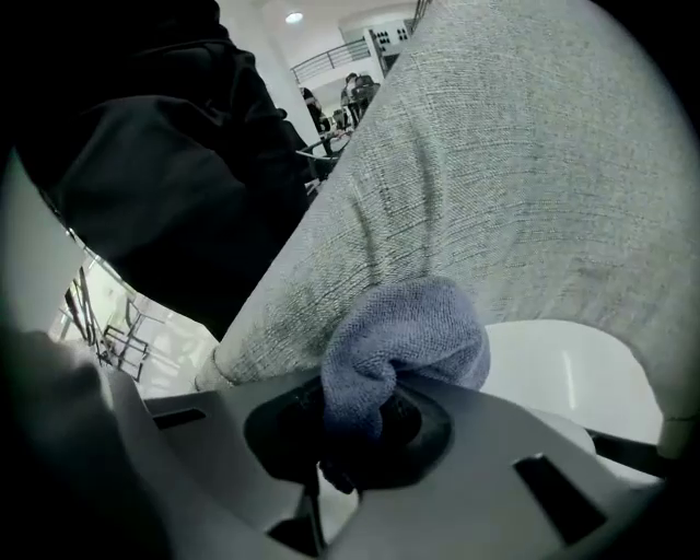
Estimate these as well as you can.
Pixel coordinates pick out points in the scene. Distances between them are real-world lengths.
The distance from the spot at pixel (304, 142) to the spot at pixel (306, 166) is 1.3 feet.
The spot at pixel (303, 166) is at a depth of 4.6 feet.
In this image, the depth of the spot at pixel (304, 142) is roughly 4.7 feet.
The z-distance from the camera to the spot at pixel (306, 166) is 4.5 feet.
